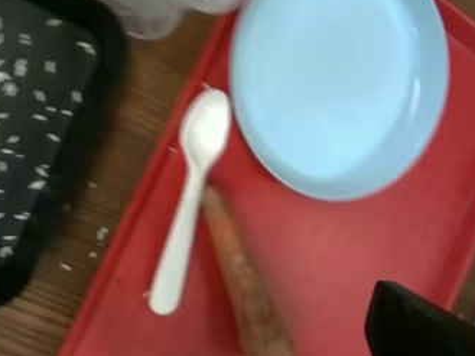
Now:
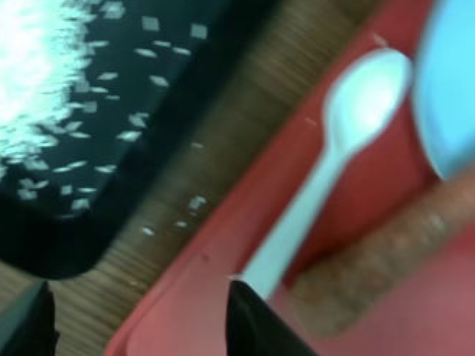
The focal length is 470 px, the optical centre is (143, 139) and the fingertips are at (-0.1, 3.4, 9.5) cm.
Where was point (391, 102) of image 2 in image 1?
[225, 125]
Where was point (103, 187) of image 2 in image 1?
[21, 232]
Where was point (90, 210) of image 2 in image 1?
[14, 256]
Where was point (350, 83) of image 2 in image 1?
[192, 116]
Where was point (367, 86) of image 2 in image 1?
[204, 116]
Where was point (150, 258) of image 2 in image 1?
[72, 291]
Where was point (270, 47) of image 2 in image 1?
[132, 101]
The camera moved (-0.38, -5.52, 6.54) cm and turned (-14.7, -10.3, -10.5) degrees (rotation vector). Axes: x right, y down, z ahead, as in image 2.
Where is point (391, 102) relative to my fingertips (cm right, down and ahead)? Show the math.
Match in image 1: (225, 125)
Lens distortion: small
Corrected for the turn = (225, 125) rotated by (14.7, 10.3, 10.5) degrees = (334, 22)
Parallax in y = 22 - 102 = -80 px
Pixels from centre = 22 - 139 = -117 px
Depth = (focal length · move down - pixels from centre · move ahead) / parallax = (470 · (-5.52) - (-117) · 6.54) / (-80) = (-2594.4 - (-765.18)) / (-80) = -1829.22 / (-80) = 22.9 cm
Right of the camera ≈ 12.3 cm
Down from the camera ≈ -1.8 cm
Offset = (right, down, depth) - fingertips = (12.3, -1.8, 22.9) - (-0.1, 3.4, 9.5) = (12.4, -5.2, 13.4) cm
Between the fingers? no
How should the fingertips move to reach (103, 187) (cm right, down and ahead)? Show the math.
Match in image 1: (21, 232)
Lens distortion: small
Corrected for the turn = (21, 232) rotated by (14.7, 10.3, 10.5) degrees = (106, 94)
Parallax in y = 94 - 187 = -93 px
Pixels from centre = 94 - 139 = -45 px
Depth = (focal length · move down - pixels from centre · move ahead) / parallax = (470 · (-5.52) - (-45) · 6.54) / (-93) = (-2594.4 - (-294.3)) / (-93) = -2300.1 / (-93) = 24.7 cm
Right of the camera = (x - centre x) · depth / focal length = (103 - 143) · 24.7 / 470 = -2.1 cm
Down from the camera = (y - centre y) · depth / focal length = (187 - 139) · 24.7 / 470 = 2.5 cm
Offset = (right, down, depth) - fingertips = (-2.1, 2.5, 24.7) - (-0.1, 3.4, 9.5) = (-2.0, -0.9, 15.2) cm
Between the fingers? no
